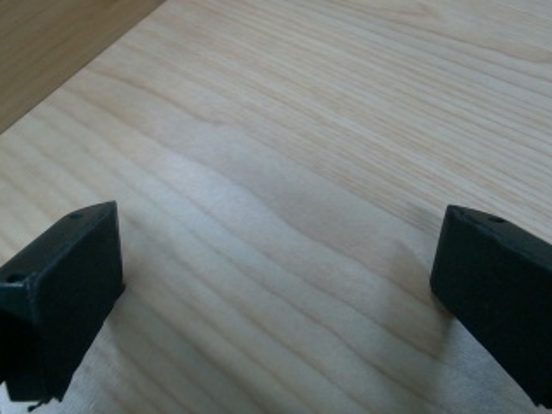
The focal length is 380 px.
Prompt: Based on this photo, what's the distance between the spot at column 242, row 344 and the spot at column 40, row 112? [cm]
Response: 10.0

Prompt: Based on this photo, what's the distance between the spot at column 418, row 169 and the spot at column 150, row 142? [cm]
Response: 8.4

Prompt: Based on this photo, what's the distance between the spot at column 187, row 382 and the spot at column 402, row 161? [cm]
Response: 8.9

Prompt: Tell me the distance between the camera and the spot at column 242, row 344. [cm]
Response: 9.2

